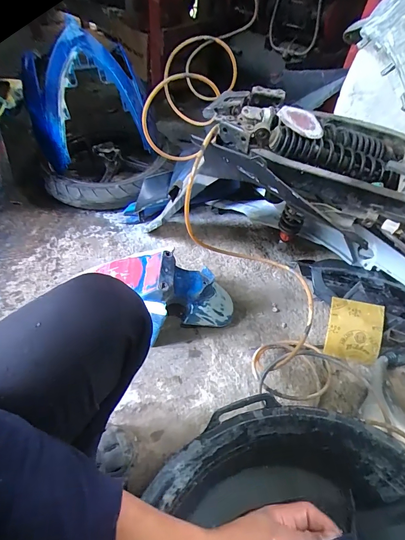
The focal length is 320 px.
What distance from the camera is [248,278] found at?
898 millimetres

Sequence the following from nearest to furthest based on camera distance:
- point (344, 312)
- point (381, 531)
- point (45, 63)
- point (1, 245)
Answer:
1. point (381, 531)
2. point (344, 312)
3. point (1, 245)
4. point (45, 63)

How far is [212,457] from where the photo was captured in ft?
1.565

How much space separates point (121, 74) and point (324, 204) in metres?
0.821

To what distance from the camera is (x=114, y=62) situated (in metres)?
0.997

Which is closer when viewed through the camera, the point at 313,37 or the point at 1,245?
the point at 1,245

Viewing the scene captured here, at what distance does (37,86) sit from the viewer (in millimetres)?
1038

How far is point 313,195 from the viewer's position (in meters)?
0.570

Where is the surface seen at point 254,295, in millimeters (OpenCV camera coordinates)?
(139, 67, 860)

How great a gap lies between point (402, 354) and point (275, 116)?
57.6 cm

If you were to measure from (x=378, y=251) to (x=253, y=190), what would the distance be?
39.0 centimetres

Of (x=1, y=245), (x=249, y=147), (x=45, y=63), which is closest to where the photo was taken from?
(x=249, y=147)

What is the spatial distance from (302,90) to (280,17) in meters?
0.579

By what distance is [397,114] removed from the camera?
811 mm

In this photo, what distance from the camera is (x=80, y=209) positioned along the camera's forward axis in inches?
40.00

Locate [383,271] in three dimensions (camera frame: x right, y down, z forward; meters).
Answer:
(0.475, 0.005, 0.847)

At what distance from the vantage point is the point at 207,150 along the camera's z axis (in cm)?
59.9

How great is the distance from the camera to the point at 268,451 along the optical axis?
0.519 metres

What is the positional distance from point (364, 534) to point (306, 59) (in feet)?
4.632

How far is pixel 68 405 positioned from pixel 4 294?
23.36 inches

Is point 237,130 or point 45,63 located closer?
point 237,130

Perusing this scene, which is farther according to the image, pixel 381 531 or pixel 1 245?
pixel 1 245

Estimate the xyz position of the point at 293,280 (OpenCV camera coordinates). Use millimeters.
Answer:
(251, 28, 892)
